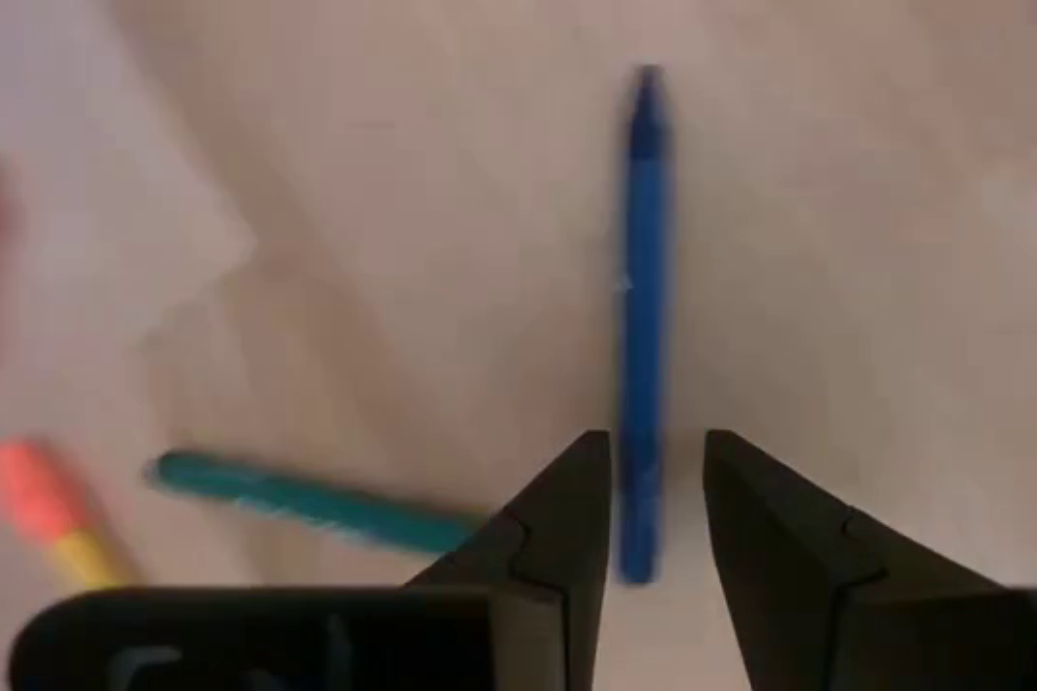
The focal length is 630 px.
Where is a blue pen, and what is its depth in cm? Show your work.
Position in the image: (647, 206)
Endpoints: (636, 583), (651, 67)
Size in pixels = √((651 − 636)² + (583 − 67)²) = 516 px
Actual size ≈ 9.0 cm
Depth = focal length × actual size ÷ size in pixels = 630 × 9.0 ÷ 516 = 11.0 cm
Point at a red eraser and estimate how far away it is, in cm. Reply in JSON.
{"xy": [37, 488], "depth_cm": 14.2}
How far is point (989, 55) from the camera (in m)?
0.093
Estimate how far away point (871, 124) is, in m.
0.098
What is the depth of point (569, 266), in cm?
11.2
